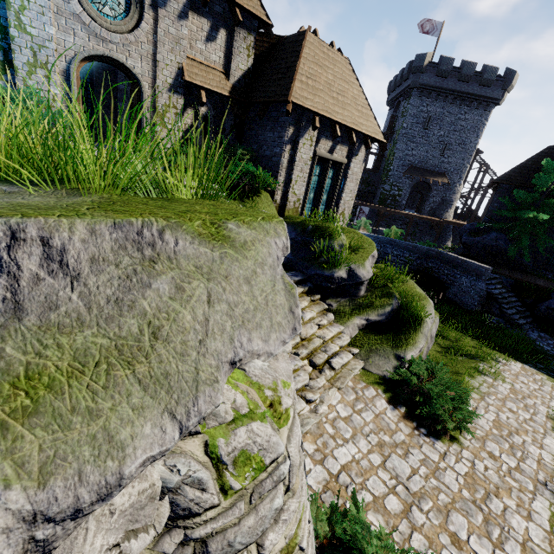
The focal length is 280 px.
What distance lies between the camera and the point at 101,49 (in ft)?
28.9

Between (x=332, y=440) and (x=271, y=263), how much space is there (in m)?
4.87

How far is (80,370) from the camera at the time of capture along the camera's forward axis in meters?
1.07

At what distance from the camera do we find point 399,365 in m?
7.66

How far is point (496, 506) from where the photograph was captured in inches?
199

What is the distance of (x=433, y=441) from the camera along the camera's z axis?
20.3 ft

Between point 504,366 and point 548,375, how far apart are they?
2.05m

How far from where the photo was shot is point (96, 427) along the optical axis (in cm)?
101

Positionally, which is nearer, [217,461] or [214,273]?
[217,461]

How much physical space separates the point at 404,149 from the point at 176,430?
41.7 meters

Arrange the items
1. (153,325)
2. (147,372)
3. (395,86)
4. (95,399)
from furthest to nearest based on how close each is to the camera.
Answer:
(395,86)
(153,325)
(147,372)
(95,399)

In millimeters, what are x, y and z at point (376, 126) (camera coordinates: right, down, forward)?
(5068, -7680, 14164)

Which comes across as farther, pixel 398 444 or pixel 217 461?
pixel 398 444

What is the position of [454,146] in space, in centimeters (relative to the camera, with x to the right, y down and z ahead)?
(2227, -1639, 3484)

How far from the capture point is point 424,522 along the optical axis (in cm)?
448

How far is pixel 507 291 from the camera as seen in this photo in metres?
17.3

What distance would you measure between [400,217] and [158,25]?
116 ft

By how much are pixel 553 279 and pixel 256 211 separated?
90.0 feet

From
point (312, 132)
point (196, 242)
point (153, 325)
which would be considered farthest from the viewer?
point (312, 132)

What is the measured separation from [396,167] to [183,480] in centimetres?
4133

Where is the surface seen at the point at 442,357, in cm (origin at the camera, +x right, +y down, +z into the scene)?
(625, 305, 1044)

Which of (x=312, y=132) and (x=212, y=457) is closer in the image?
(x=212, y=457)

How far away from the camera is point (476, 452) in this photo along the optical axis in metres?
6.22
